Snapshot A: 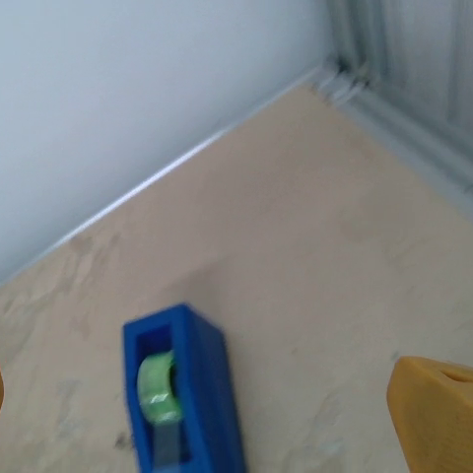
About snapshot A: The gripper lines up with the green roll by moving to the left.
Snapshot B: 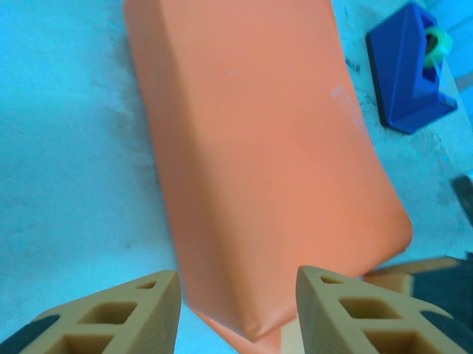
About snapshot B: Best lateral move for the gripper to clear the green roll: left.
